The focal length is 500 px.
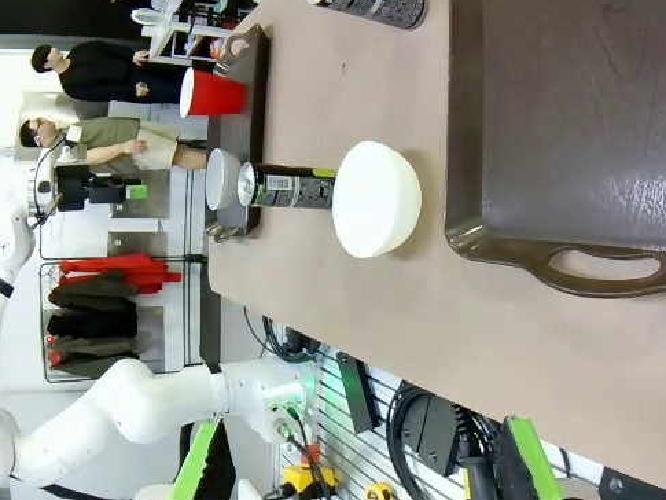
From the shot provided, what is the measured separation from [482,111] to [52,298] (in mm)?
3966

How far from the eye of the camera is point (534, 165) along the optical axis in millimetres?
350

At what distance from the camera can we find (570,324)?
0.324m

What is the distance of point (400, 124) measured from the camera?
1.655 ft

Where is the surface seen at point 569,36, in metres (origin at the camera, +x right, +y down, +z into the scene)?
(0.171, -0.160, 0.315)

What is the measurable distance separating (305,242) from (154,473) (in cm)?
414.2

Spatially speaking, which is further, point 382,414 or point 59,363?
point 59,363

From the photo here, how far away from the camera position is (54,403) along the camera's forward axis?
3623 mm

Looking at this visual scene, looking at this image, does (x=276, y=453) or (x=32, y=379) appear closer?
(x=276, y=453)

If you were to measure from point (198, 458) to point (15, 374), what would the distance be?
14.256ft

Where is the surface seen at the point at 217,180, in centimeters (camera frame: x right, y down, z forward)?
(-21.2, -12.9, 89.3)

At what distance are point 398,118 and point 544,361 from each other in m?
0.290

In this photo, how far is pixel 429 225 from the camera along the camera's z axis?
46.4cm

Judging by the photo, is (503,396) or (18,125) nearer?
(503,396)

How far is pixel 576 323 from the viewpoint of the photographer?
1.045 feet

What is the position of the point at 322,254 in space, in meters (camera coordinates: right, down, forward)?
(-0.014, 0.006, 0.650)

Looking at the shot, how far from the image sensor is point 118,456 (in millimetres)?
3809

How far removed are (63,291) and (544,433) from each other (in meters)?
3.986

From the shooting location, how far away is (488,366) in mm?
392

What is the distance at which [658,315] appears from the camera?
0.861 feet

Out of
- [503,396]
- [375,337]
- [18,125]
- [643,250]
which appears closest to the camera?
[643,250]

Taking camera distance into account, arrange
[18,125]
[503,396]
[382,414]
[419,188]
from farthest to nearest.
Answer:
1. [18,125]
2. [382,414]
3. [419,188]
4. [503,396]

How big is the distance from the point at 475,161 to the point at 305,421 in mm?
727
